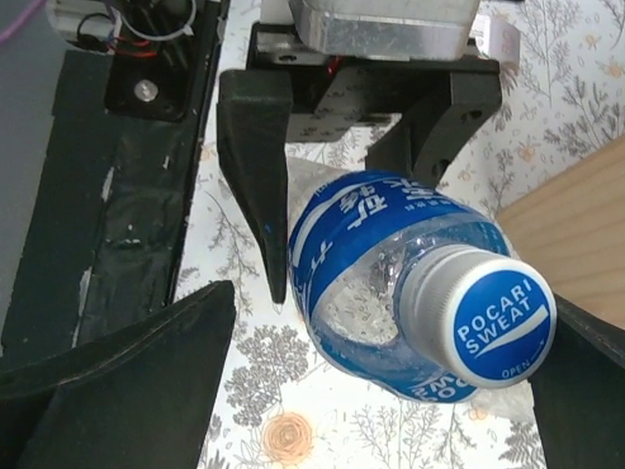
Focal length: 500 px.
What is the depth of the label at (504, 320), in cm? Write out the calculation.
Real size ≈ 2.4 cm
Edge pixels: (504, 271), (504, 379)
Size in pixels = 379 − 271 = 108 px
Distance = focal length × real size / size in pixels = 500 × 2.4 / 108 = 11.1 cm
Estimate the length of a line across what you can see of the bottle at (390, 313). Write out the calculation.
Real size ≈ 5.8 cm
Edge pixels: (362, 377), (444, 197)
Size in pixels = √((444 − 362)² + (377 − 197)²) = 198 px
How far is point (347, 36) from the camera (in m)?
0.113
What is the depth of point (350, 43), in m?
0.114
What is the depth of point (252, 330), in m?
0.416
